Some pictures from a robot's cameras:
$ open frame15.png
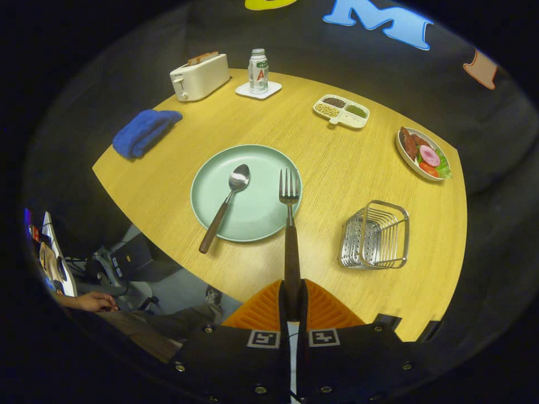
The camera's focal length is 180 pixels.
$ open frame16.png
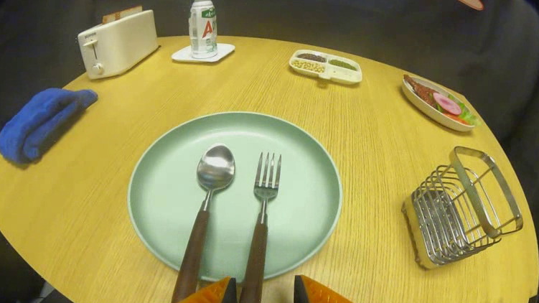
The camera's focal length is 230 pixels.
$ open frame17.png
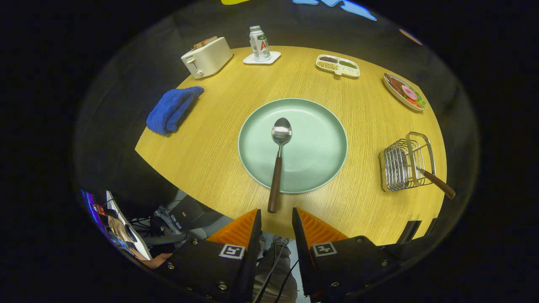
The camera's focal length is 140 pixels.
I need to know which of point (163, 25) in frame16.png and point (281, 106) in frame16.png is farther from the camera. point (163, 25) in frame16.png
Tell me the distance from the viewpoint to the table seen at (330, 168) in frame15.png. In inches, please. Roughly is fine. 15
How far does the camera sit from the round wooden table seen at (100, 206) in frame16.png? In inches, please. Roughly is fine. 8
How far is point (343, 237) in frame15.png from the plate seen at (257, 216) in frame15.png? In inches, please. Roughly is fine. 6
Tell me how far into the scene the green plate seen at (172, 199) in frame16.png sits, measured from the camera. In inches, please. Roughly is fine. 8
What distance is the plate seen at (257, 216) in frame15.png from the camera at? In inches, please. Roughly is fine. 13
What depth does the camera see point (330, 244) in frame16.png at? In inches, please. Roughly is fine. 8
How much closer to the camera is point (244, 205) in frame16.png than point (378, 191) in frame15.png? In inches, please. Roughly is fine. 5
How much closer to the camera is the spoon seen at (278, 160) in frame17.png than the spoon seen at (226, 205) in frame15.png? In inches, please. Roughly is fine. 3
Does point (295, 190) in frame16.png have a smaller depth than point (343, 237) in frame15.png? yes
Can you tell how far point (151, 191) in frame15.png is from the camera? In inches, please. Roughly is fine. 14
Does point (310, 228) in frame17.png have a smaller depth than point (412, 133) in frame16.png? yes
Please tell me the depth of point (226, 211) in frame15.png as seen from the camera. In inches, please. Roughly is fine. 12
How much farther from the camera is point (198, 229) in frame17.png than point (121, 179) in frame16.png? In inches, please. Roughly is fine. 28
